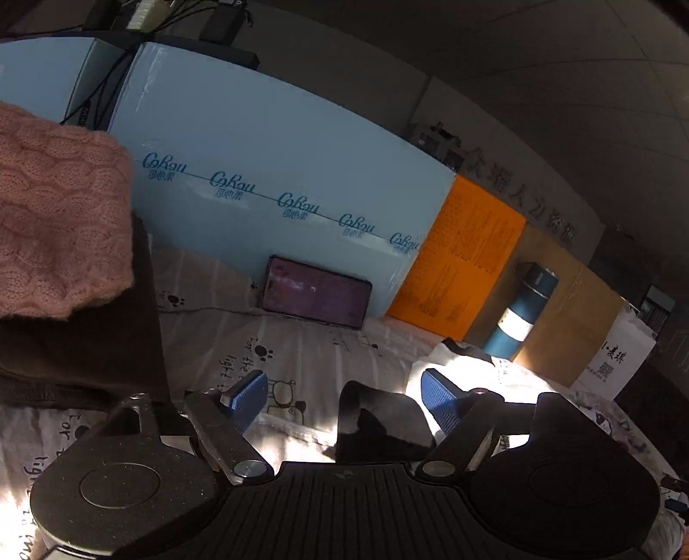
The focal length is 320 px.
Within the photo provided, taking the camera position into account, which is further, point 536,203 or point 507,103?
point 536,203

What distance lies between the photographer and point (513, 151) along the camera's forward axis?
3.935 metres

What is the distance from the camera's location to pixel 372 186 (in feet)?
1.335

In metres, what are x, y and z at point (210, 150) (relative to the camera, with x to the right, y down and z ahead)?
(-0.153, -0.164, 0.313)

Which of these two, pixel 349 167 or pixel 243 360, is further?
pixel 349 167

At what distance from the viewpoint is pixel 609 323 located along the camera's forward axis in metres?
0.614

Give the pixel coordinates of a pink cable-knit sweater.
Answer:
(55, 216)

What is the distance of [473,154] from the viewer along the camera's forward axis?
3897mm

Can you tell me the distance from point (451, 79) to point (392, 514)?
4.388m

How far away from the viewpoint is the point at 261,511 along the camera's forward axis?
4.8cm

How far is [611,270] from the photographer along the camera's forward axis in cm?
480.2

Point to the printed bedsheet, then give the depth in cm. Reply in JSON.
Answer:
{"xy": [301, 345], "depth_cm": 34.8}

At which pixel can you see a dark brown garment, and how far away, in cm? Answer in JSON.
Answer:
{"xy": [85, 345], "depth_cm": 15.6}

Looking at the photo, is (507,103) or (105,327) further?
(507,103)

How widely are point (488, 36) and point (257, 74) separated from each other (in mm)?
2862

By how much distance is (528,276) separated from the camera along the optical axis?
20.76 inches

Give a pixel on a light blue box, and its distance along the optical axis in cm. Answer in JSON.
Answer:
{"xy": [279, 151], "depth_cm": 34.4}

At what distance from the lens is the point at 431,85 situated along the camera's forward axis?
3.421m

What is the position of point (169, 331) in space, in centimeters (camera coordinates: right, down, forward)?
(-16.6, 3.3, 27.0)

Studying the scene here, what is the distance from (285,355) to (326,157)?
23.8 centimetres

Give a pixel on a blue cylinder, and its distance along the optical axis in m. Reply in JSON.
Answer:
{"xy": [523, 310], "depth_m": 0.526}

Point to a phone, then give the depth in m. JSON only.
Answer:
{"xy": [316, 297], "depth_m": 0.434}

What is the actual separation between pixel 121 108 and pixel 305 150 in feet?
0.762
